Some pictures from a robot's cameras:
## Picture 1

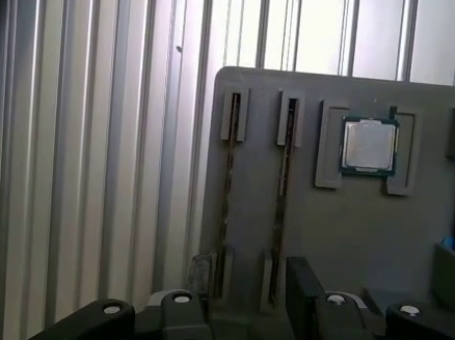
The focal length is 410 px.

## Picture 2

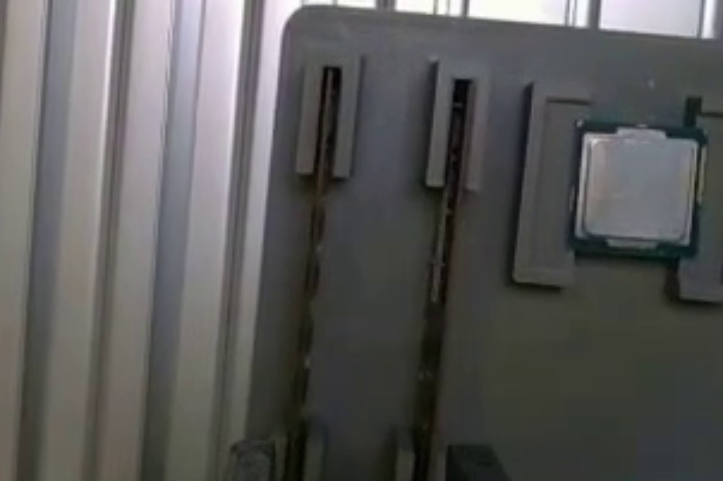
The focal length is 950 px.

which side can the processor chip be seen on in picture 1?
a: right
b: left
a
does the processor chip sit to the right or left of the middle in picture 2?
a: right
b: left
a
